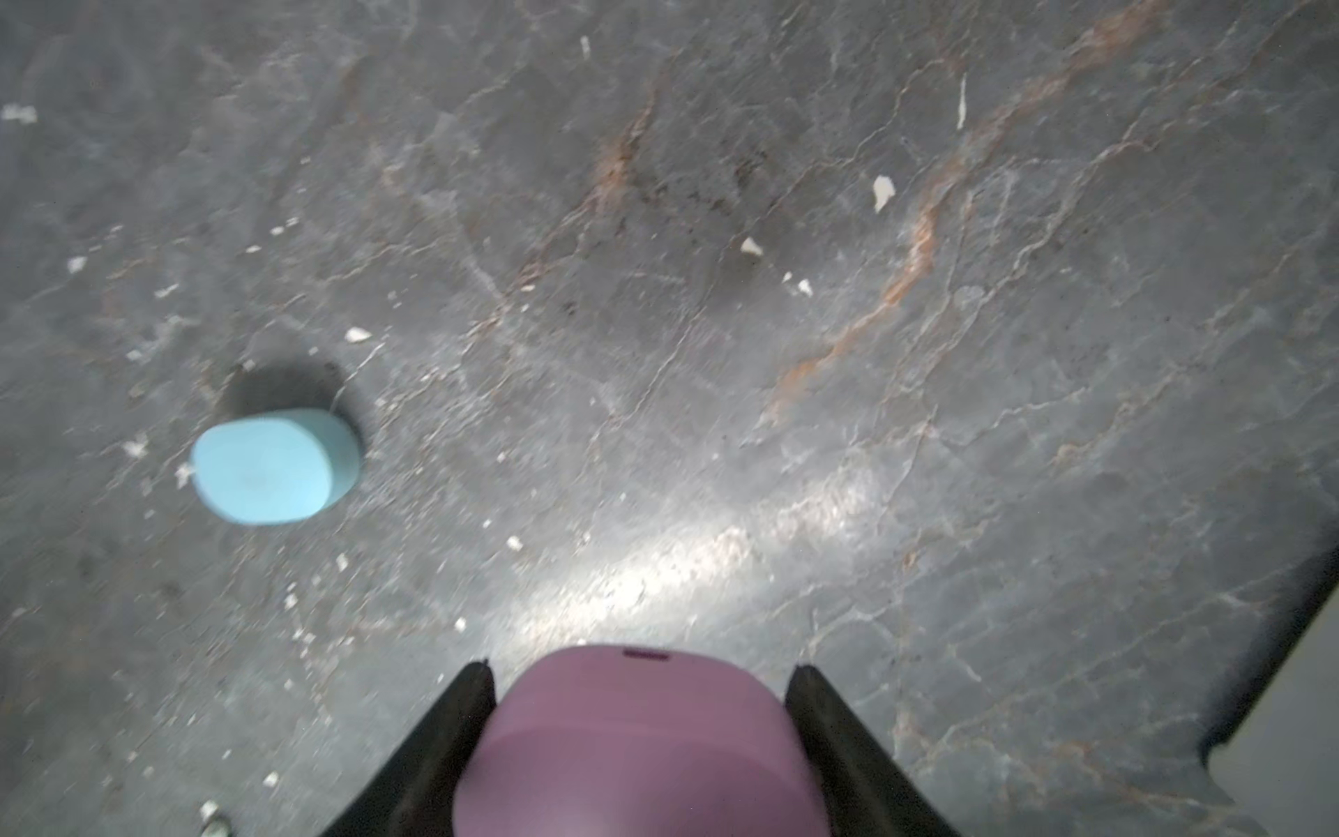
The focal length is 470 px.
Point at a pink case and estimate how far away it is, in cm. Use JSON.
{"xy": [630, 742], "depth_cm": 6.6}
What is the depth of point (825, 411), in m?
0.186
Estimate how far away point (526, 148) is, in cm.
17.2
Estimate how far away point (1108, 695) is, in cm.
20.5
